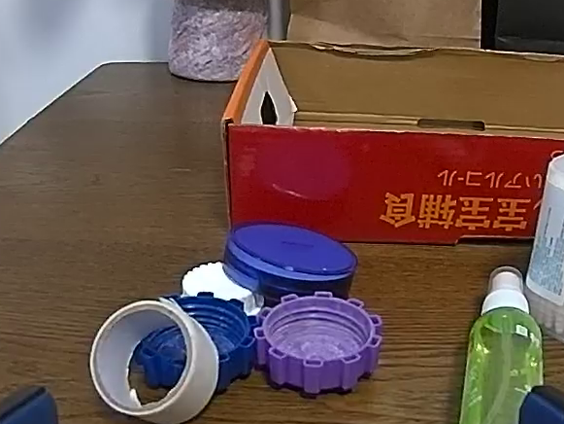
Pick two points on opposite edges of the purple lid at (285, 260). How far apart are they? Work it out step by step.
Actual span ≈ 6.5 cm
Edges: (223, 260), (355, 260)
Span in pixels = 355 - 223 = 132 px
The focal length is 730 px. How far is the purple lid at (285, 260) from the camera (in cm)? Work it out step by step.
Distance from the camera = focal length × actual span / span in pixels = 730 × 6.5 / 132 = 35.9 cm
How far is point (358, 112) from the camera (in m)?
0.613
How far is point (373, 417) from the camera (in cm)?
28.3
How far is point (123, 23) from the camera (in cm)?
83.2
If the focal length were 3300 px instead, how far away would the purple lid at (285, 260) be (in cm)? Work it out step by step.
Distance from the camera = focal length × actual span / span in pixels = 3300 × 6.5 / 132 = 162.5 cm
